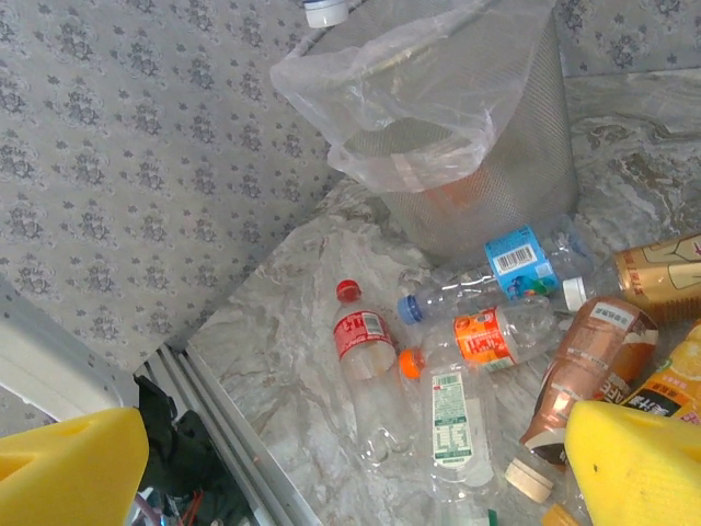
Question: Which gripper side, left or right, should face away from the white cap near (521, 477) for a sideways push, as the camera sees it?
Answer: left

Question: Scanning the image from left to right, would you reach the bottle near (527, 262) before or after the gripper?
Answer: after

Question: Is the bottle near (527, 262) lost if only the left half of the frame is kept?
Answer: yes

